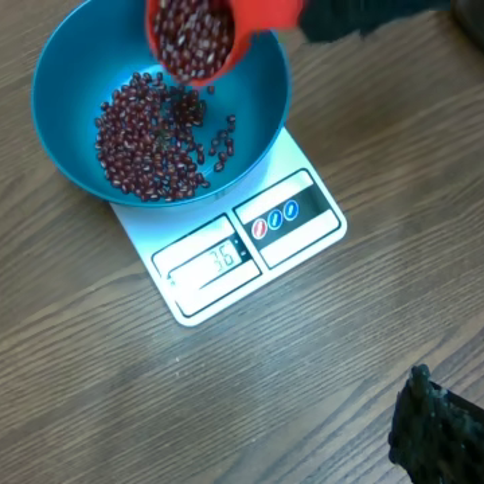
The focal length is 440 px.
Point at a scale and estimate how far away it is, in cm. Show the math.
Position in the image: (217, 244)
Endpoints: (147, 270), (315, 172)
Size in pixels = √((315 - 147)² + (270 - 172)²) = 194 px
Real size ≈ 15.2 cm
Distance from the camera = focal length · real size / size in pixels = 440 · 15.2 / 194 = 34.5 cm
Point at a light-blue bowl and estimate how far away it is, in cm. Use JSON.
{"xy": [94, 51], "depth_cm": 32.1}
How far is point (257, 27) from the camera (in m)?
0.227
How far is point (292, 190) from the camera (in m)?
0.342
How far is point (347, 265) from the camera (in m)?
0.345
